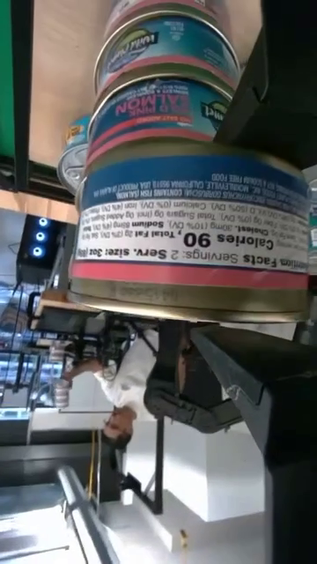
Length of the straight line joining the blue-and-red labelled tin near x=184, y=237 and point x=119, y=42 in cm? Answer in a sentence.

That's roughly 12.2 cm.

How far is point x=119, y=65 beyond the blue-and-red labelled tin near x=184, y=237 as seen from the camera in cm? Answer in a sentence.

I'd say 5.5 cm.

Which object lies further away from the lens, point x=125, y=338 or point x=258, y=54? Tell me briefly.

Looks like point x=125, y=338.

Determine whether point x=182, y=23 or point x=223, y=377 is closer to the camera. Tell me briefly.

Point x=223, y=377, I think.

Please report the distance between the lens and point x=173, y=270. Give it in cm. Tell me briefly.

Maybe 7.5 cm.

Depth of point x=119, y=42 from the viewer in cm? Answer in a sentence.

It's 13.5 cm away.

